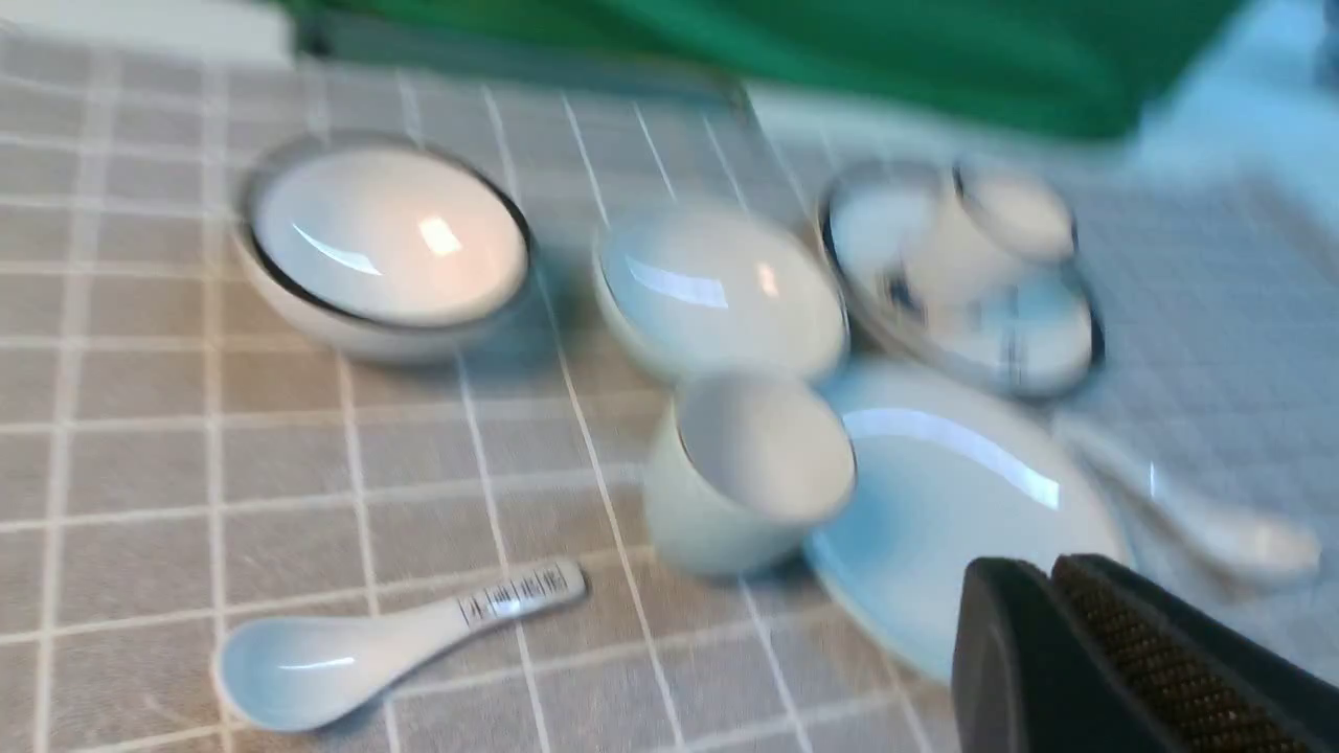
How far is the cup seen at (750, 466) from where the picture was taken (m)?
0.374 metres.

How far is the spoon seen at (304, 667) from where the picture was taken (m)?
0.294 metres.

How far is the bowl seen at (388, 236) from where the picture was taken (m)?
0.411 metres.

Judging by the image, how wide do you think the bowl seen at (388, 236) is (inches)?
Roughly 4.2 inches.

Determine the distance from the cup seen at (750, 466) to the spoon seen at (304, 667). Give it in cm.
Somewhere around 17.4 centimetres.

